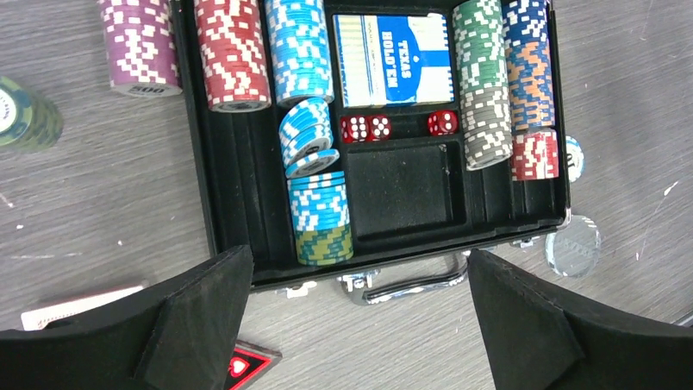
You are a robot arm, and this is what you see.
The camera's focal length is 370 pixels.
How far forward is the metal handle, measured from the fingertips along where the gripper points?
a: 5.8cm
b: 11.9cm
a
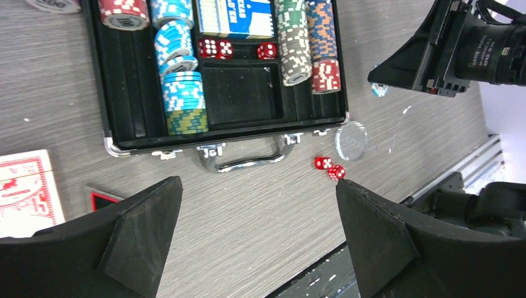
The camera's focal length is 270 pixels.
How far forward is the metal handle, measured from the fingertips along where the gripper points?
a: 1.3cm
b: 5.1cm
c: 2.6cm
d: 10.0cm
d
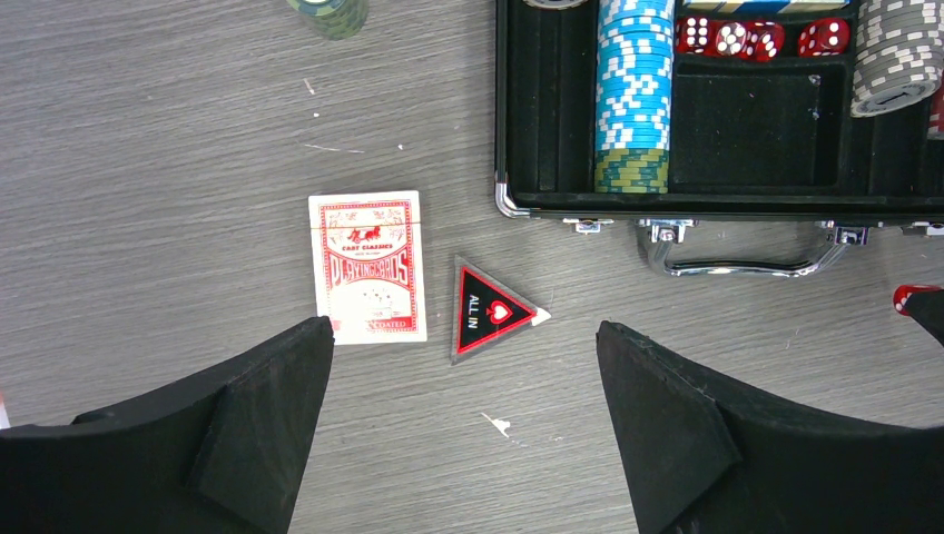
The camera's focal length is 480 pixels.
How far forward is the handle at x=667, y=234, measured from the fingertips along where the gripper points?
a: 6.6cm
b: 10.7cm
b
